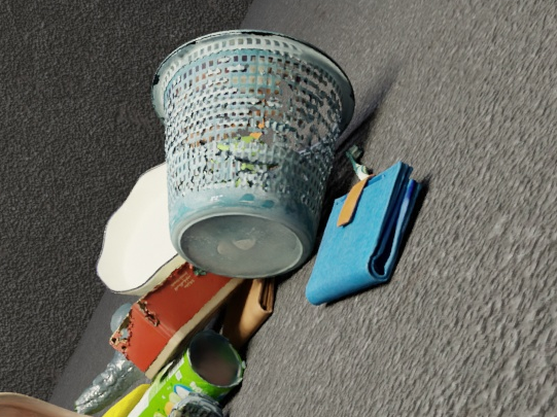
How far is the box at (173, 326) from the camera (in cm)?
105.2
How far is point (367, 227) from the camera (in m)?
0.79
